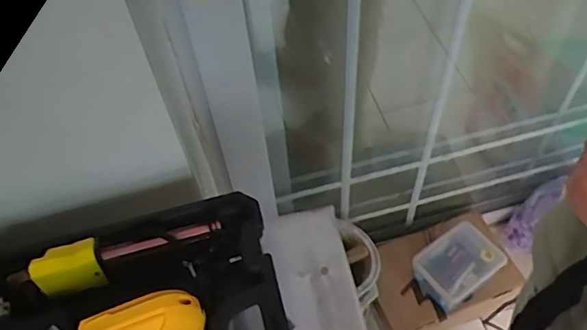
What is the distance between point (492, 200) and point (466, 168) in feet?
0.591

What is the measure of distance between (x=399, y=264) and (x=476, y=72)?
0.615m

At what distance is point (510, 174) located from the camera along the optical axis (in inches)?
49.81

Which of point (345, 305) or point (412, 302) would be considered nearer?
point (345, 305)

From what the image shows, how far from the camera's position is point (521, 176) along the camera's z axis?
1286 mm

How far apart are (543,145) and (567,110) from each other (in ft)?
0.541

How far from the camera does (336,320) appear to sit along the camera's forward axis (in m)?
0.445

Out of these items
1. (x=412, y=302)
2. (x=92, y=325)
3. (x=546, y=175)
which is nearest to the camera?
(x=92, y=325)

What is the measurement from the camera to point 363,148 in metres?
1.411

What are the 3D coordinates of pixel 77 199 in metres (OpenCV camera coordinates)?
(-0.223, 0.036, 0.549)

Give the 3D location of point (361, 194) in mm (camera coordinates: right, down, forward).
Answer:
(149, 64, 1165)

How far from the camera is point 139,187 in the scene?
0.512 meters

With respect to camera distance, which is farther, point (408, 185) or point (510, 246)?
point (510, 246)

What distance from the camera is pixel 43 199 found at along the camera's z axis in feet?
1.765

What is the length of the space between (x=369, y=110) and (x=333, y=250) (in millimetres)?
984

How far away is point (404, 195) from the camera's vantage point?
1.209 m

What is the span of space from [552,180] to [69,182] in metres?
1.140

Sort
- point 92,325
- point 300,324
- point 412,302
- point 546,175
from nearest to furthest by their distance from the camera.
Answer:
point 92,325 < point 300,324 < point 412,302 < point 546,175

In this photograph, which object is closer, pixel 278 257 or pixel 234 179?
pixel 278 257

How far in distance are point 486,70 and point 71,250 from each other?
1356mm

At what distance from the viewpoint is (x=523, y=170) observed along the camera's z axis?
1270 millimetres

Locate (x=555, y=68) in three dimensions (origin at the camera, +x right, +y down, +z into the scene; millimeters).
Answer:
(562, -208, 1140)

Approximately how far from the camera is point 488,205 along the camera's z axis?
1.356 m
